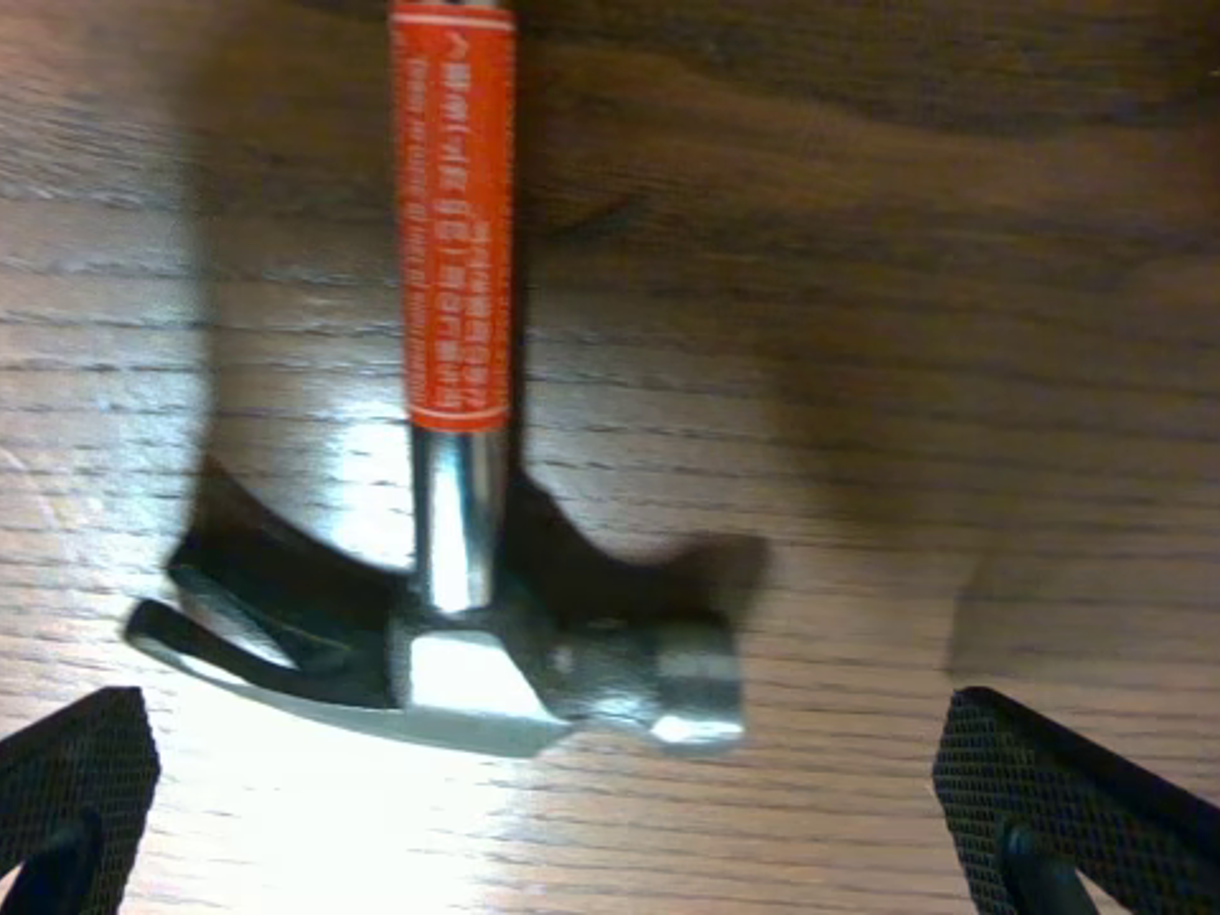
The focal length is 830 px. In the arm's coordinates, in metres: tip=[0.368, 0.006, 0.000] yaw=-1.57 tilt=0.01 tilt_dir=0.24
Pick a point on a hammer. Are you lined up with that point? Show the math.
Hammer: pixel (458, 657)
Going straight down, the gripper lands at: (537, 756)
Gap right in the image ≈ -0.008 m
Gap up in the image ≈ 0.014 m
Image right, in the arm's axes = (cos(yaw), sin(yaw)) = (cos(-1.57), sin(-1.57)) = (0.001, -1.000)
Image up, in the arm's axes = (-sin(yaw), cos(yaw)) = (1.000, 0.001)
Move = gap right × image right + gap up × image up = -0.008 × (0.001, -1.000) + 0.014 × (1.000, 0.001) = (0.014, 0.008) m
New position = tip + move = (0.368, 0.006) + (0.014, 0.008) = (0.382, 0.014) m
Length of the move = √(0.014² + 0.008²) = 0.016 m
Lined up (within 0.02 m)? 0.016 < 0.02, so yes
